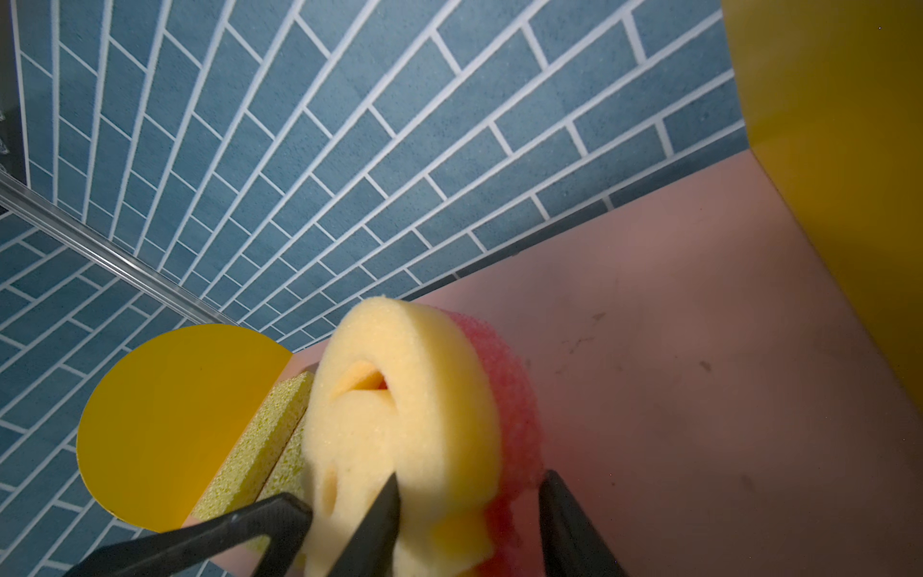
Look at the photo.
[request] I need the offset from my fingertips to the tilted smiley sponge at (399, 409) along my own left/right, up/down and forward/back axes.
(a) left 0.017 metres; up 0.028 metres; forward 0.000 metres (b) left 0.017 metres; down 0.028 metres; forward 0.000 metres
[reply] (a)
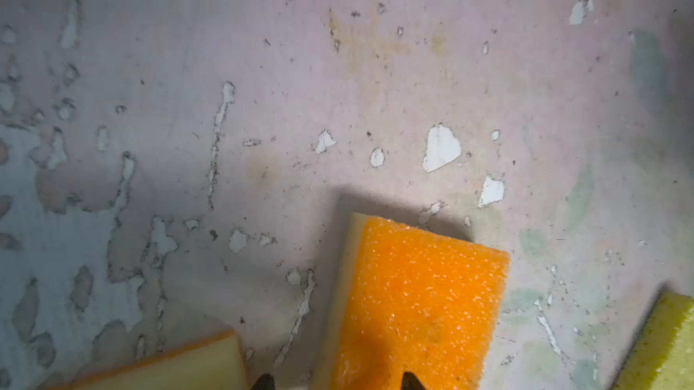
[request] I need the offset from my fingertips to the orange sponge at (413, 301) along my own left/right, up/down and forward/back axes.
(a) left 0.030 metres; down 0.021 metres; forward 0.016 metres (b) right 0.030 metres; down 0.021 metres; forward 0.016 metres (c) left 0.030 metres; up 0.021 metres; forward 0.016 metres (d) right 0.030 metres; up 0.021 metres; forward 0.016 metres
[reply] (d)
